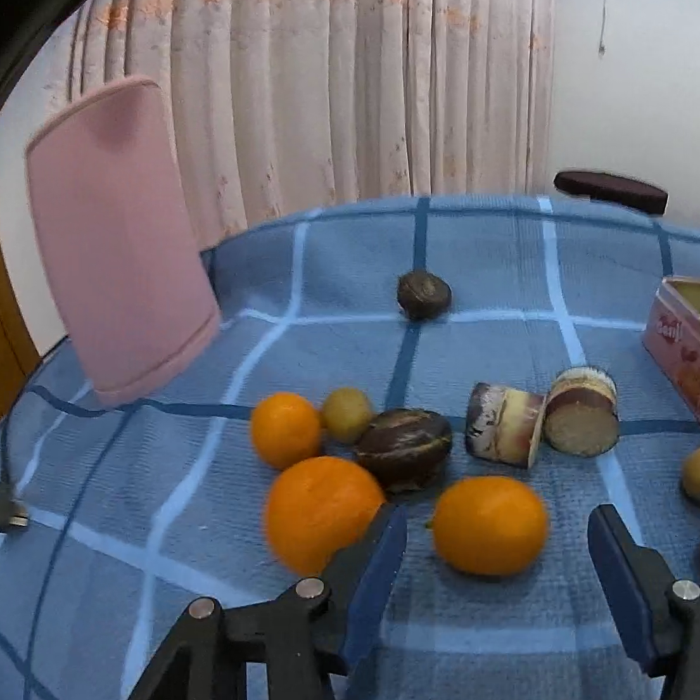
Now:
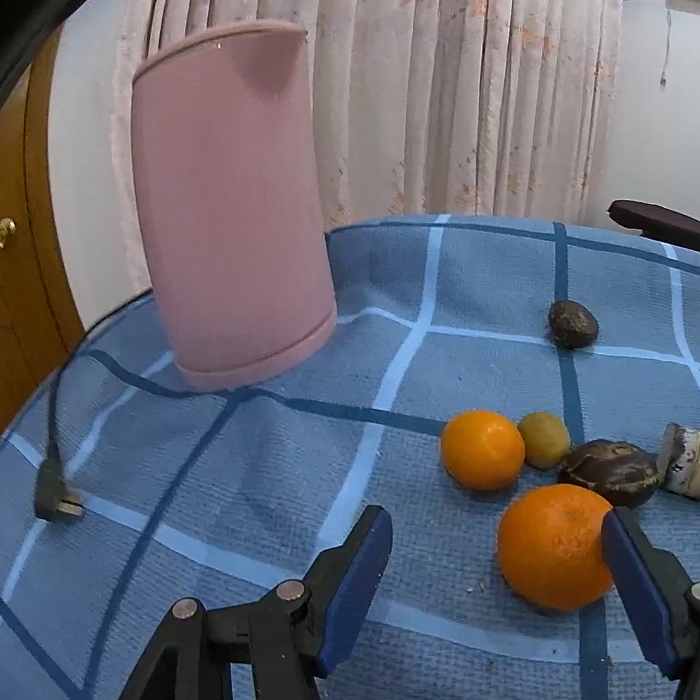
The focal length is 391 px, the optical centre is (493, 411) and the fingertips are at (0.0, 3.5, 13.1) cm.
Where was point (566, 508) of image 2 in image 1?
[313, 480]
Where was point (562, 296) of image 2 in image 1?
[418, 267]
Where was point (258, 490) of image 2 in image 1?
[130, 484]
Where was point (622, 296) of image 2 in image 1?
[487, 258]
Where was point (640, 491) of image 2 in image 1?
[420, 458]
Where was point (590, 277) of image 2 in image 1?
[451, 244]
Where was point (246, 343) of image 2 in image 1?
[136, 359]
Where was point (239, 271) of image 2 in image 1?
[119, 301]
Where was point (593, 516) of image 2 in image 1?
[339, 486]
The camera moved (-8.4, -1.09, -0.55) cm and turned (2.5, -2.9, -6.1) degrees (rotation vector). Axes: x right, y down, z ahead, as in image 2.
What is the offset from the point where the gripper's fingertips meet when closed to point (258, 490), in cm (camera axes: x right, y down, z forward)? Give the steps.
Match in image 1: (130, 484)
Lens distortion: too large to triangulate
Depth by eye ≈ 15.4 cm
Right of the camera ≈ -10.8 cm
Down from the camera ≈ 3.6 cm
Offset = (right, down, depth) - fingertips = (-10.8, 3.6, 15.4) - (0.0, 3.5, 13.1) = (-10.8, 0.1, 2.3) cm
Is that point where the fingertips would close? no
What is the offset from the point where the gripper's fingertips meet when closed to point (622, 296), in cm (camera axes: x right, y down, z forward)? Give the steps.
Match in image 1: (487, 258)
Lens distortion: too large to triangulate
Depth by eye ≈ 29.7 cm
Right of the camera ≈ 10.5 cm
Down from the camera ≈ -9.4 cm
Offset = (right, down, depth) - fingertips = (10.5, -9.4, 29.7) - (0.0, 3.5, 13.1) = (10.5, -12.9, 16.6) cm
Is that point where the fingertips would close? no
